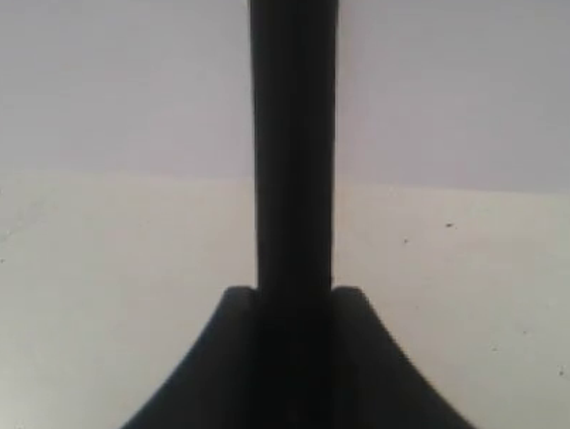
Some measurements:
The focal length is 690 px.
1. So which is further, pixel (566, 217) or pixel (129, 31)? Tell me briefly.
Pixel (566, 217).
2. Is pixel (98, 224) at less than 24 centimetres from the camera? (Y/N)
Y
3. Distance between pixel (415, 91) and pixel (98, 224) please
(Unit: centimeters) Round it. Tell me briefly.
I get 9 centimetres.
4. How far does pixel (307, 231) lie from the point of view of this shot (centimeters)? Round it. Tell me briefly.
11 centimetres or so.
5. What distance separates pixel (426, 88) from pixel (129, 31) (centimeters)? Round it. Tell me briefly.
Around 7 centimetres.
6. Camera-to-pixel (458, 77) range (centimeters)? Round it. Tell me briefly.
Close to 16 centimetres.
